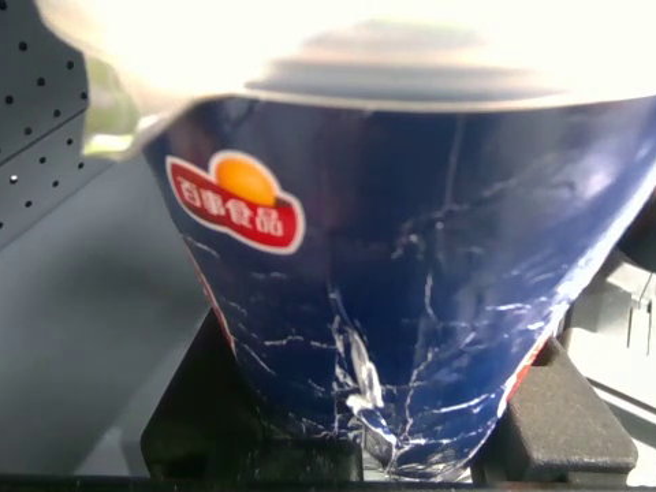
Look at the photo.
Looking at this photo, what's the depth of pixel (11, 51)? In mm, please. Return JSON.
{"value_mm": 275}
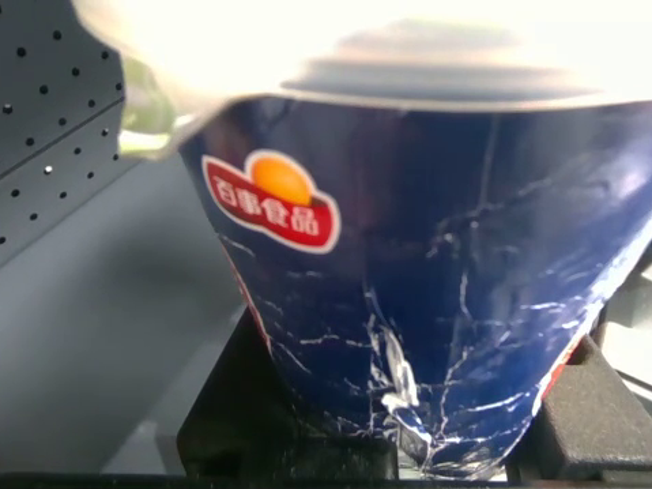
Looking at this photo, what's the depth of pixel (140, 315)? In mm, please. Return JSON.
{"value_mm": 302}
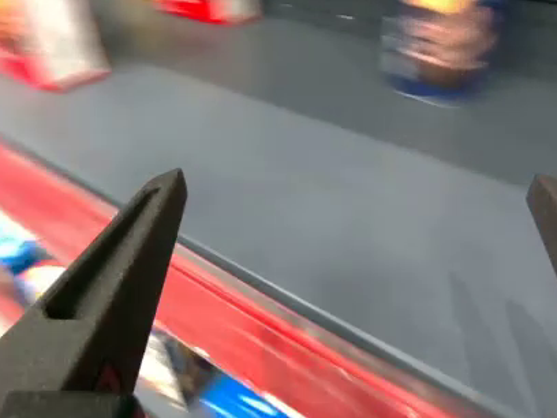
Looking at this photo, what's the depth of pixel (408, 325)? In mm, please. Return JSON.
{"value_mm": 188}
